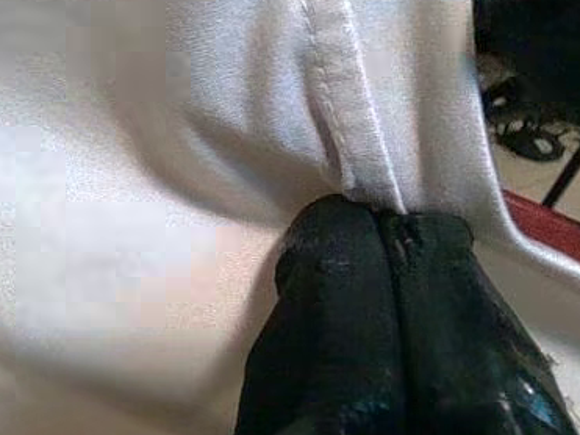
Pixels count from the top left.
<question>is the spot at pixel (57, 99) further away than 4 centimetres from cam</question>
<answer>yes</answer>
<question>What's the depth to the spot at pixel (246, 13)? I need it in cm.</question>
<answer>7.8 centimetres</answer>
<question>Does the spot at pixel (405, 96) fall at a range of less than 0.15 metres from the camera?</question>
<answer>yes</answer>
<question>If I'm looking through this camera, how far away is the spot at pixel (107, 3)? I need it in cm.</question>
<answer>8.7 centimetres</answer>
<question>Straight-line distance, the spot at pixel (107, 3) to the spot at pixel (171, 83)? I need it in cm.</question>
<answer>1.6 centimetres</answer>
